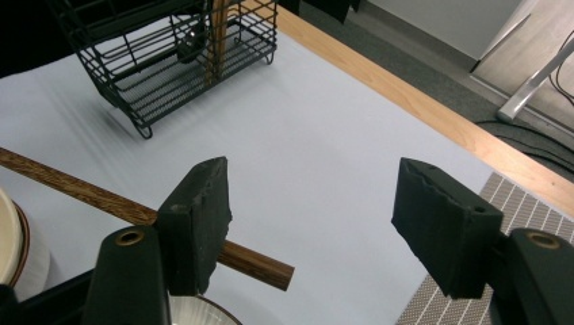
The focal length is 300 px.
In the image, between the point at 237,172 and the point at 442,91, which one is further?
the point at 442,91

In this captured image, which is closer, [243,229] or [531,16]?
[243,229]

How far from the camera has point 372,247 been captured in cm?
26.8

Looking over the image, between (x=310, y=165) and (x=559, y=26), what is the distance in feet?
8.197

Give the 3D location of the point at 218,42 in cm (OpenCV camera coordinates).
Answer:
(-7.4, -13.1, 32.4)

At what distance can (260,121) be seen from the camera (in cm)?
34.3

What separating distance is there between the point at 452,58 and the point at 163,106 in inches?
65.06

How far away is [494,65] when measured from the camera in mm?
1603

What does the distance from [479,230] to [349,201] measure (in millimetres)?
228

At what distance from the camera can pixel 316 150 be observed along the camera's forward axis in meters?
0.326

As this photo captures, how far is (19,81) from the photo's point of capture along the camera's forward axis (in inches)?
13.51

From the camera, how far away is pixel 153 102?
33.3cm

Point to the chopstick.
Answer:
[260,264]

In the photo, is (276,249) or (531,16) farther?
(531,16)

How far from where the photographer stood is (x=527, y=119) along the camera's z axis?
137.6 centimetres

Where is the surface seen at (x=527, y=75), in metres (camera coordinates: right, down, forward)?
(1.303, -0.467, 1.576)

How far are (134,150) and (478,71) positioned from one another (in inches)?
70.33

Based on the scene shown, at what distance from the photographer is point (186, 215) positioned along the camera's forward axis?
0.067 m
